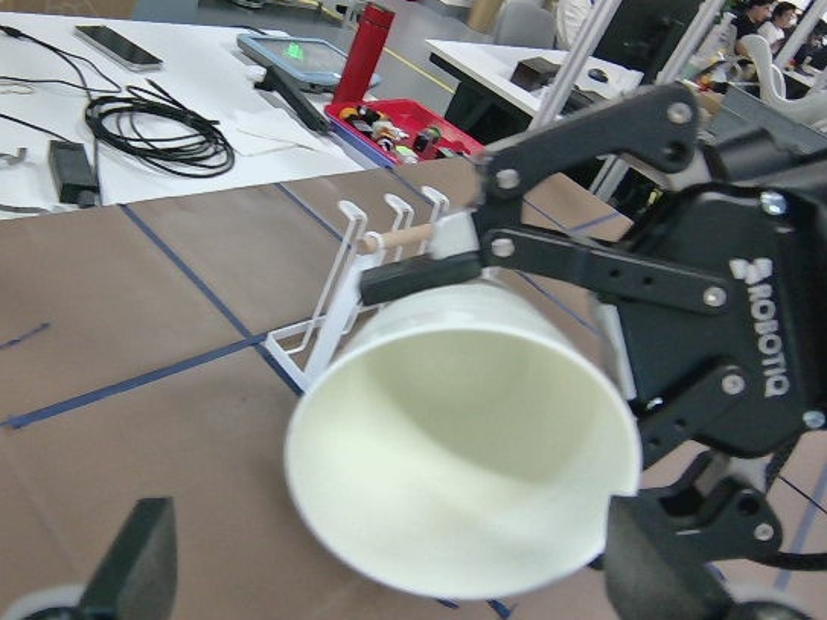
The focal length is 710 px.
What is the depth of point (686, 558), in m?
0.119
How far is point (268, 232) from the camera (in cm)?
85.8
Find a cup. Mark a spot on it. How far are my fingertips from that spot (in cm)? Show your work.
Where the fingertips would meet: pixel (398, 510), depth ≈ 16.0 cm
Cup: pixel (459, 451), depth ≈ 23.2 cm
Ahead = object depth - fingertip depth = 23.2 - 16.0 = 7.2 cm
Right of the fingertips ≈ 2.6 cm
Down from the fingertips ≈ 0.6 cm
Total distance = sqrt(ahead^2 + right^2 + down^2) = sqrt(7.2^2 + 2.6^2 + 0.6^2) = 7.7 cm
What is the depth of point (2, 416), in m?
0.521
